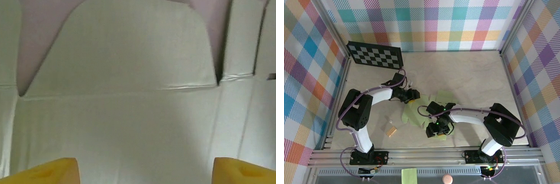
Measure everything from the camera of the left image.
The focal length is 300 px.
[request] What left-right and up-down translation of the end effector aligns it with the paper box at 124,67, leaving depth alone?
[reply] Left by 0.8 cm, up by 1.8 cm
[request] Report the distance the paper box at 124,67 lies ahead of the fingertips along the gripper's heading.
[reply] 3.7 cm
